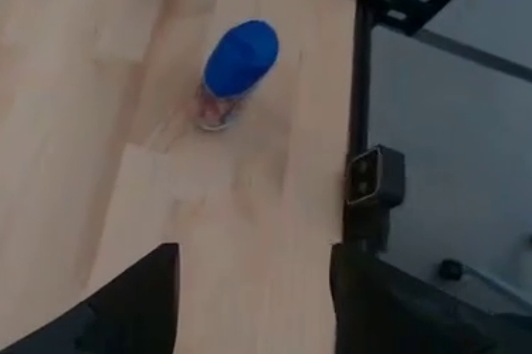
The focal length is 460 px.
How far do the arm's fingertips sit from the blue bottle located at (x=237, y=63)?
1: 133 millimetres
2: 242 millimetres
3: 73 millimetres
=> 2
